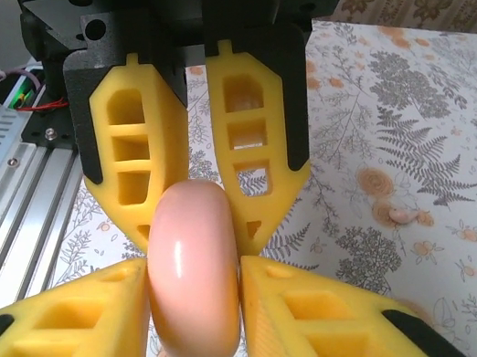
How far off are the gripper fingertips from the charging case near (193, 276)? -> 0.6 in away.
